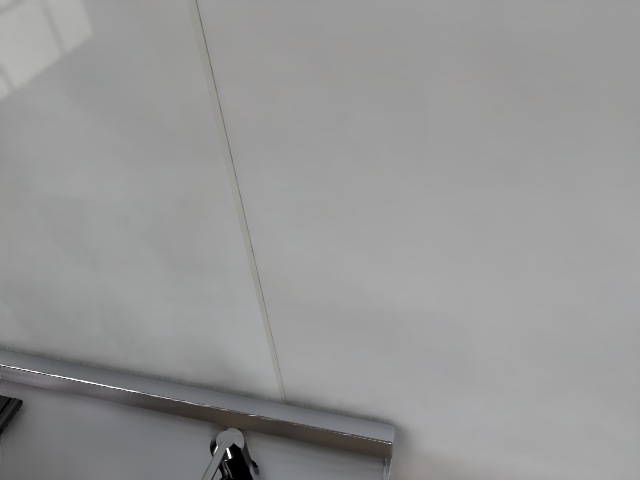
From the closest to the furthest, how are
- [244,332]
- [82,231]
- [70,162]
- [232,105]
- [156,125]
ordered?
1. [232,105]
2. [156,125]
3. [70,162]
4. [82,231]
5. [244,332]

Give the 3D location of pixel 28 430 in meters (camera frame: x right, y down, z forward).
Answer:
(-0.465, 0.304, 0.815)

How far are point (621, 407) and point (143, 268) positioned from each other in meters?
0.58

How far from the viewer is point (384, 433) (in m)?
0.72

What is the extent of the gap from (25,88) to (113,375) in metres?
0.50

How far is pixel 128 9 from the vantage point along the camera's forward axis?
39.5 cm

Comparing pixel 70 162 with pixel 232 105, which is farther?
pixel 70 162

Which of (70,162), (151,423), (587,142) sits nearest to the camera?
(587,142)

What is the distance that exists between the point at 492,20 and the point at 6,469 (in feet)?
2.88

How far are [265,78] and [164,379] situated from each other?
1.871 ft

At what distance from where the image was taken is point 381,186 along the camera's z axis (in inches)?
17.76

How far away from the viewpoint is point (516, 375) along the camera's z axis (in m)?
0.58

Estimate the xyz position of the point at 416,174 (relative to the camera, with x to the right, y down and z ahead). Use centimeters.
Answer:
(8.2, -5.6, 43.4)

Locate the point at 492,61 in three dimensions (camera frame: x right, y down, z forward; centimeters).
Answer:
(12.0, -12.4, 35.5)

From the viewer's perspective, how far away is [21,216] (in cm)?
61.0

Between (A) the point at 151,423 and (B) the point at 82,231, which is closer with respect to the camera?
(B) the point at 82,231

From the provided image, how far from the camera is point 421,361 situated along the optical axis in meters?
0.61

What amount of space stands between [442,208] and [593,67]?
0.16 metres

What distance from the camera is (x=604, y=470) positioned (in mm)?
676

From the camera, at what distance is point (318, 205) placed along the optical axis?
1.588ft

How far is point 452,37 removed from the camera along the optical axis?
13.82 inches

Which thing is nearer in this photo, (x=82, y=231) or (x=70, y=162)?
(x=70, y=162)

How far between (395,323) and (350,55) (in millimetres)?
310
